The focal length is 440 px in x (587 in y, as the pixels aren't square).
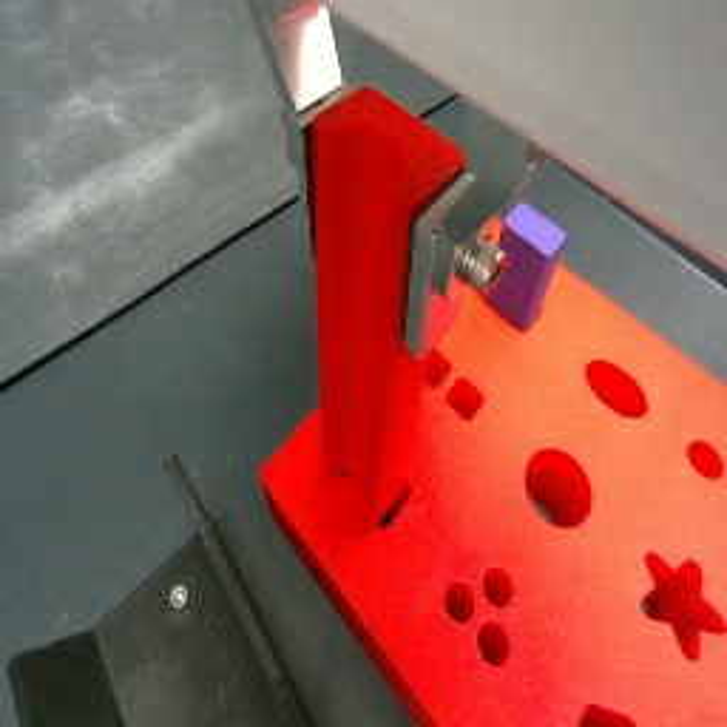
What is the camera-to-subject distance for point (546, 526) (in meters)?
0.231

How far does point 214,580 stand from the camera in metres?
0.263

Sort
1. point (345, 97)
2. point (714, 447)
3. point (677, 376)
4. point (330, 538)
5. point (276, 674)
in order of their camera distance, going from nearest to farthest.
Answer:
point (345, 97) < point (276, 674) < point (330, 538) < point (714, 447) < point (677, 376)

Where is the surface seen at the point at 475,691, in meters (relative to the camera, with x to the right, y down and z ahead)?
(0.054, 0.111, 0.197)

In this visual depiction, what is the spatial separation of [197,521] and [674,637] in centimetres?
23.3

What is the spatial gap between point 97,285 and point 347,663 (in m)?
0.285

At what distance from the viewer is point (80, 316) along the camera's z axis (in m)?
0.347

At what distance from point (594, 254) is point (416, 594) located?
0.298 m

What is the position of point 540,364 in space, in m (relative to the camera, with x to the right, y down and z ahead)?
(0.117, 0.001, 0.278)

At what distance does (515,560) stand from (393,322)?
13.2cm

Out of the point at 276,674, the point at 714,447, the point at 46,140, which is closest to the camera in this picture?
the point at 276,674

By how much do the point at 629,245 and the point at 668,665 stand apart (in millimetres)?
285

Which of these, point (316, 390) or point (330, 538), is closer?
point (330, 538)

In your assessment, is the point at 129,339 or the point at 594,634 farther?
the point at 129,339

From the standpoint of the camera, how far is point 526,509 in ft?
0.772

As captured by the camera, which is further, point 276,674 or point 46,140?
point 46,140

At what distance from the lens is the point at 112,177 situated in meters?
0.355

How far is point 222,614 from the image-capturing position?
254 mm

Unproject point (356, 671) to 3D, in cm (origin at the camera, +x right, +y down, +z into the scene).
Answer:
(0.1, 12.9, 24.6)

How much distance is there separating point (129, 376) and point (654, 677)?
1.157 ft

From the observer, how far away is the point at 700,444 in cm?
25.3

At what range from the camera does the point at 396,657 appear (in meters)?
0.204

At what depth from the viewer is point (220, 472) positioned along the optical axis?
0.301 m
